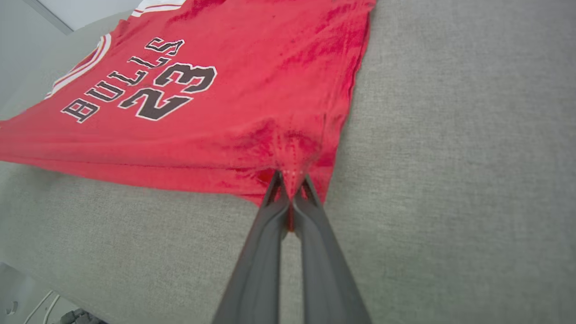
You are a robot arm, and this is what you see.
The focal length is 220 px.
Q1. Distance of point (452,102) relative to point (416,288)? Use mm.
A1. ~133 millimeters

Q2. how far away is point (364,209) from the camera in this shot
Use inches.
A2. ~6.0 inches

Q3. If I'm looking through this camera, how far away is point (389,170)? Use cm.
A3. ~15.6 centimeters

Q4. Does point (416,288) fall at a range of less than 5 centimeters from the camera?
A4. no

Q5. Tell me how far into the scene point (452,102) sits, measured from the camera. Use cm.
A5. ~16.3 centimeters

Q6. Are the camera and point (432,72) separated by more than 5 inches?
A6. yes

